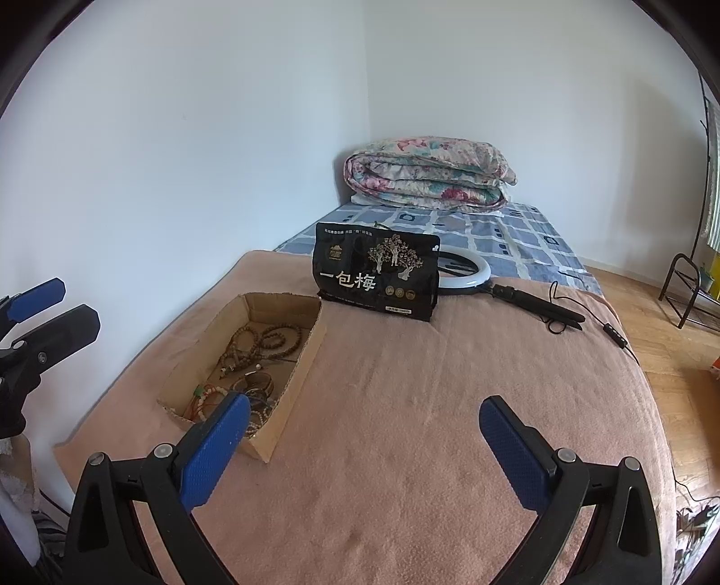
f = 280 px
Which is closest to the camera between the cardboard box at <261, 309> and the pink blanket at <381, 484>?
The pink blanket.

Ignore everything else; how wide is the black snack bag at <373, 269> (meters)?
0.145 m.

